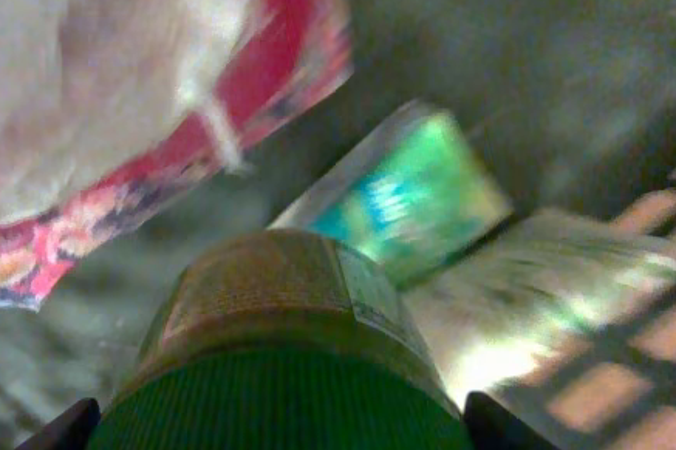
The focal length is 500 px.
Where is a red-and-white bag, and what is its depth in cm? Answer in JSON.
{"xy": [23, 107], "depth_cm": 9.3}
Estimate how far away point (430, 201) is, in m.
0.175
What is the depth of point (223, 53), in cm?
11.2
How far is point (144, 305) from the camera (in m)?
0.193
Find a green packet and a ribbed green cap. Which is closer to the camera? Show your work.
Green packet: pixel (401, 192), depth ≈ 17.0 cm
Ribbed green cap: pixel (285, 430), depth ≈ 6.0 cm
Compare the depths: 6.0 < 17.0
Answer: ribbed green cap
